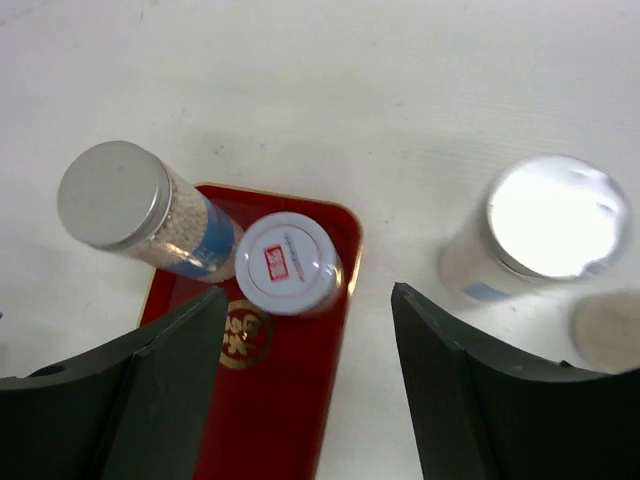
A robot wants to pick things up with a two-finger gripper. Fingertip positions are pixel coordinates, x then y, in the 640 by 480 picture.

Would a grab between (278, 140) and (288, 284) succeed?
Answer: No

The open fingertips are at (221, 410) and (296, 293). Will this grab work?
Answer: No

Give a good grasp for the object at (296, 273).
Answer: [[254, 324], [339, 222]]

